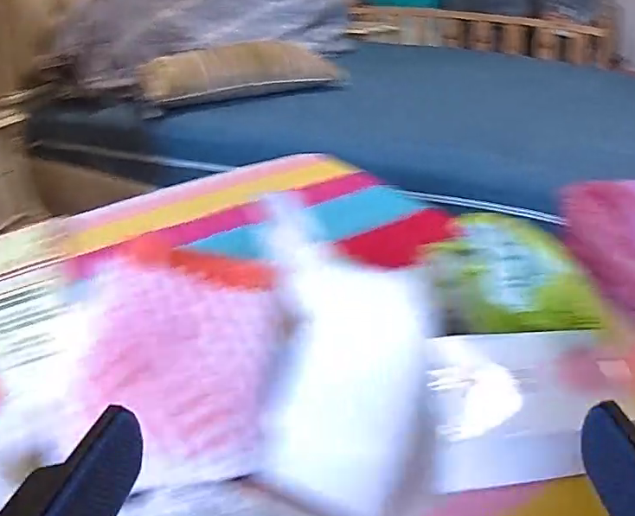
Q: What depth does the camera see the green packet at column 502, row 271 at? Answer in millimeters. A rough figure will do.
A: 248 millimetres from the camera.
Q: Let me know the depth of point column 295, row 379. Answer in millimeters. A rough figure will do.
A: Somewhere near 206 millimetres.
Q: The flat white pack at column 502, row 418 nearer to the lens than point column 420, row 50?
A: yes
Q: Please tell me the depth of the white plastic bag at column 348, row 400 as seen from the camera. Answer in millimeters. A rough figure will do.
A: I'd say 193 millimetres.
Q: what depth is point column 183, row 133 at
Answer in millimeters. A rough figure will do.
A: Depth: 1252 millimetres.
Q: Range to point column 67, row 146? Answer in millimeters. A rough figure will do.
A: It's 1578 millimetres away.
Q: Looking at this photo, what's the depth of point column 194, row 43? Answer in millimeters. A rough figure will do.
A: It's about 1672 millimetres away.
